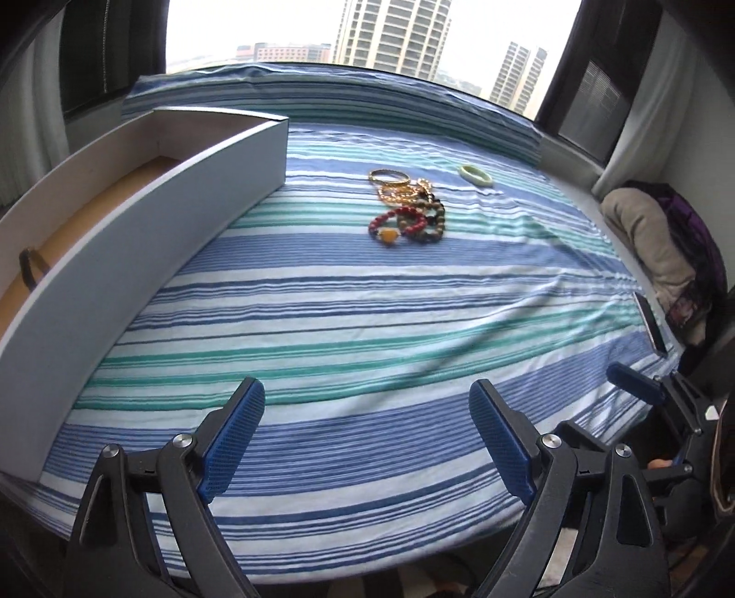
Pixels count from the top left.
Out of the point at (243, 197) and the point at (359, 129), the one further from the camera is the point at (359, 129).
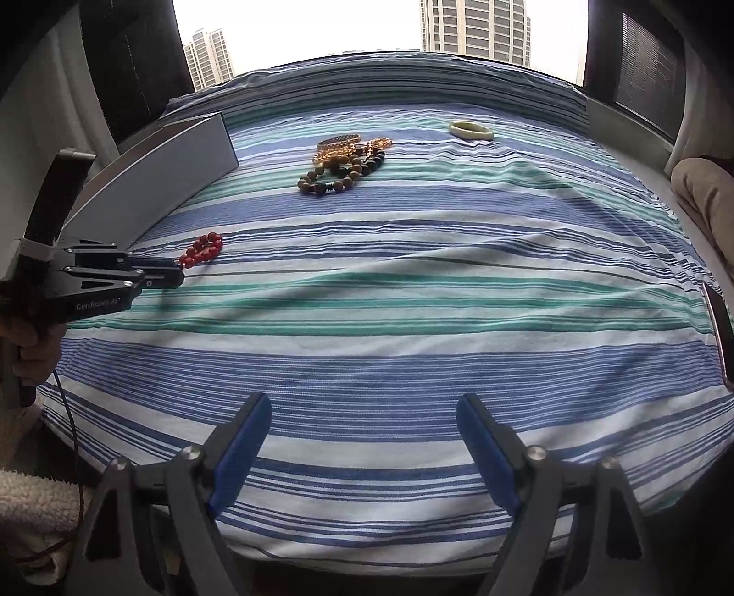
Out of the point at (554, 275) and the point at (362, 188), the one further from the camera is the point at (362, 188).
